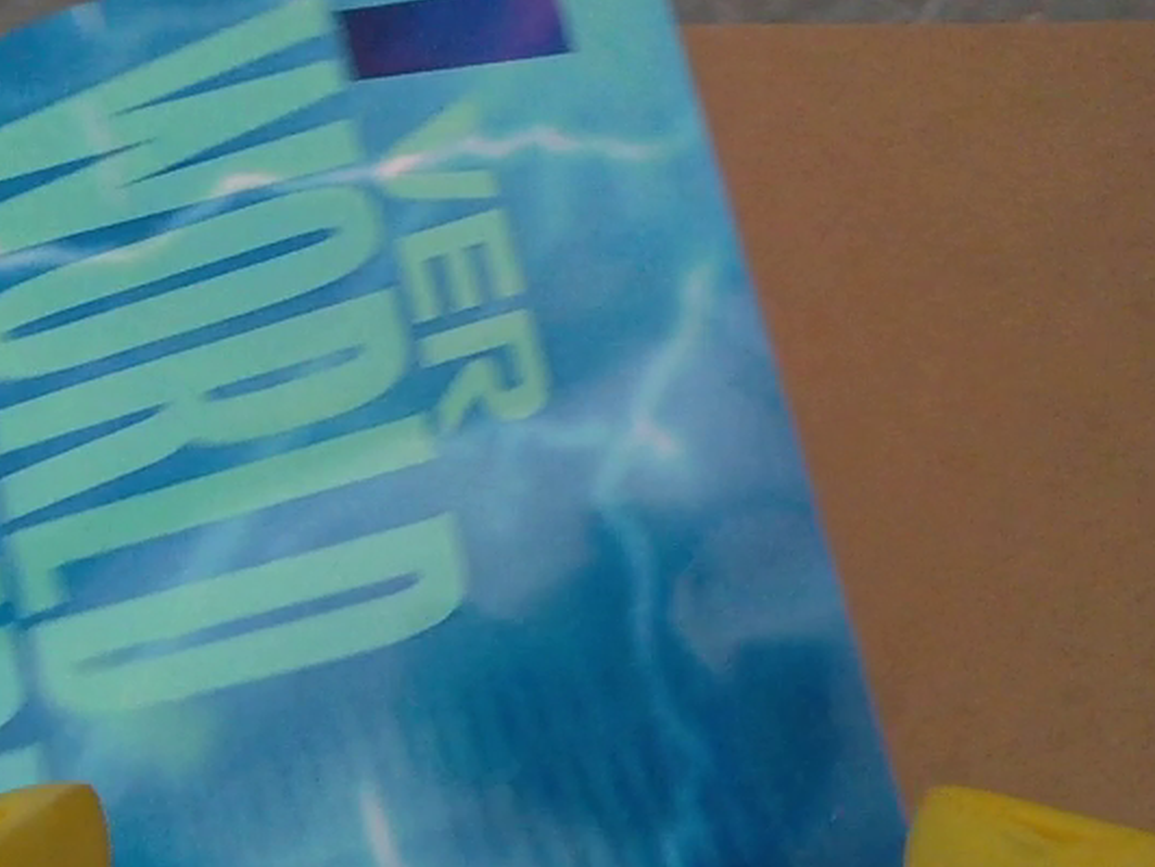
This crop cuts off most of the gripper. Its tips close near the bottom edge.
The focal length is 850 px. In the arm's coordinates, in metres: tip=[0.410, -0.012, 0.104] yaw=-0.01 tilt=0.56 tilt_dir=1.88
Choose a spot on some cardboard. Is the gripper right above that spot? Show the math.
Cardboard: pixel (962, 200)
Where the gripper would land: (586, 708)
Error right in the image ≈ 0.077 m
Error up in the image ≈ 0.102 m
Image right, in the arm's axes = (cos(yaw), sin(yaw)) = (cos(-0.01), sin(-0.01)) = (1.000, -0.010)
Image up, in the arm's axes = (-sin(yaw), cos(yaw)) = (0.010, 1.000)
Move = error right * image right + error up * image up = 0.077 * (1.000, -0.010) + 0.102 * (0.010, 1.000) = (0.078, 0.101) m
Goal = tip + move = (0.410, -0.012) + (0.078, 0.101) = (0.488, 0.089) m
Length of the move = sqrt(0.078^2 + 0.101^2) = 0.128 m
Lined up (within 0.02 m)? 0.128 >= 0.02, so no
